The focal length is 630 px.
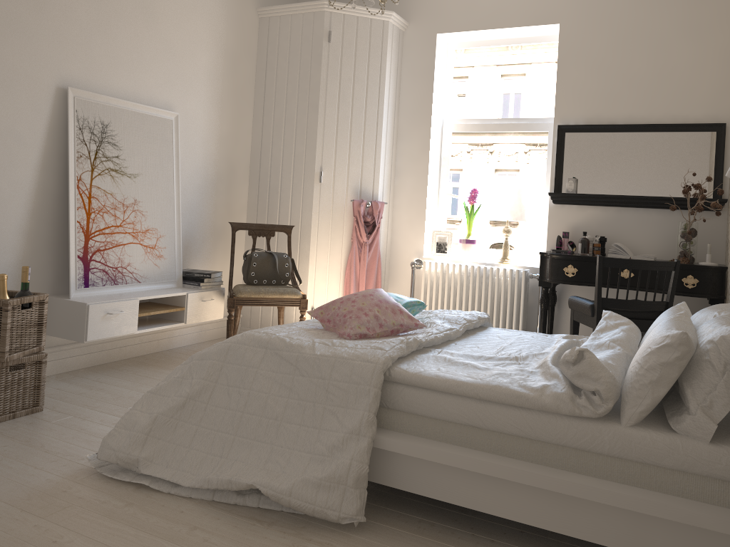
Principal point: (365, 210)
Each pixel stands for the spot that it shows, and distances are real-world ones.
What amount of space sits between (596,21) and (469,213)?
165 centimetres

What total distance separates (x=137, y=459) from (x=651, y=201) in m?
3.50

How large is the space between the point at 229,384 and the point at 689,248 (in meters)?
2.99

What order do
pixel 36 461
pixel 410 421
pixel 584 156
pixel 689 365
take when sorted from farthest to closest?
1. pixel 584 156
2. pixel 36 461
3. pixel 410 421
4. pixel 689 365

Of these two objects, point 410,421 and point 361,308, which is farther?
point 361,308

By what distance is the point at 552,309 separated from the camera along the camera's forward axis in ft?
14.6

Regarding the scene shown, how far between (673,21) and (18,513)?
176 inches

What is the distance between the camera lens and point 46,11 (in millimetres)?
3373

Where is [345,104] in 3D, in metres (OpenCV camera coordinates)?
(-0.15, -0.81, 4.79)

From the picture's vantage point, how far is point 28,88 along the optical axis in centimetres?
330

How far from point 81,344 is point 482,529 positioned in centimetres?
260

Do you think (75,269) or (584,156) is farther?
(584,156)

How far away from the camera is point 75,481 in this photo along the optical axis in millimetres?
2207

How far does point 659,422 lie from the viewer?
1.87 m

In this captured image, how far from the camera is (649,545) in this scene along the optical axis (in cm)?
172

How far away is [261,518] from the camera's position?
202 cm

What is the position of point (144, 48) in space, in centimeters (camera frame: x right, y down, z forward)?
(-140, -102, 398)

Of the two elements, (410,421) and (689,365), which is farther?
(410,421)

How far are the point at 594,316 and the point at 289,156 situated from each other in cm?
250

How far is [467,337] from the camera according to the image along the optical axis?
278 cm

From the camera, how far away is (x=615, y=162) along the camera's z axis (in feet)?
14.3

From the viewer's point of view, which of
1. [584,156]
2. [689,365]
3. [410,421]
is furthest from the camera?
[584,156]

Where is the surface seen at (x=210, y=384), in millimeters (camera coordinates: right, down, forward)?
(-579, 656, 2359)
